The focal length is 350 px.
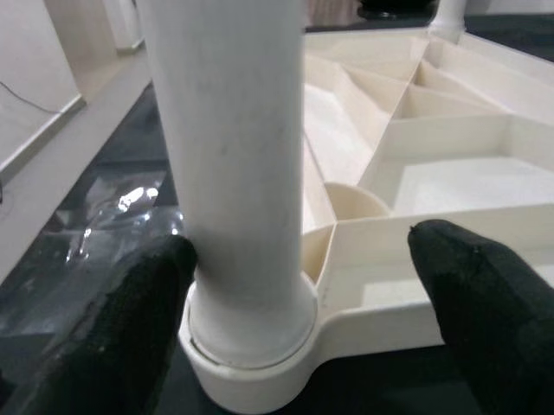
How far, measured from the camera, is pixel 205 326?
0.111 metres

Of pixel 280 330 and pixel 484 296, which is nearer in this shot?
pixel 484 296

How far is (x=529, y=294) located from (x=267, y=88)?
0.063 m

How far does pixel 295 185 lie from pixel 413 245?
0.129 feet

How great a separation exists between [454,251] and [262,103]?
54 millimetres

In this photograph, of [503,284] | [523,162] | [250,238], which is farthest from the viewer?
[523,162]

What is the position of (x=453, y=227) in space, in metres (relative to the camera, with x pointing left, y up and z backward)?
(-0.044, -0.005, -0.090)

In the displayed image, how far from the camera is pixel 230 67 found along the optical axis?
0.228 feet

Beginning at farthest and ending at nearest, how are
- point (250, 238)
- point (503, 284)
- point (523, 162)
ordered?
point (523, 162) → point (250, 238) → point (503, 284)

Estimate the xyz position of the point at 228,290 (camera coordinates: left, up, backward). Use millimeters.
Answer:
(15, -24, -101)

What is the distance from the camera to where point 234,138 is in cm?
7.6

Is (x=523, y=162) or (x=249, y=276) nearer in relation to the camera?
(x=249, y=276)

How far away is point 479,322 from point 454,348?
0.047 ft

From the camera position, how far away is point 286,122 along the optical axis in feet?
0.259

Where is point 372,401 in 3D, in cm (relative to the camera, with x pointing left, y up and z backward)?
(-3.3, -6.9, -12.5)

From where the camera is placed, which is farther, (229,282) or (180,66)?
(229,282)

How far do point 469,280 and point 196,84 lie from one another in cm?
7.0

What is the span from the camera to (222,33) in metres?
0.067

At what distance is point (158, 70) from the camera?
7.4 centimetres

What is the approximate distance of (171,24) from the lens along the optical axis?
6.7 centimetres

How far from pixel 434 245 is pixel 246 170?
0.050m

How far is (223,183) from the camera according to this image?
3.24 inches

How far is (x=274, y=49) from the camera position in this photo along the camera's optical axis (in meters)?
0.070
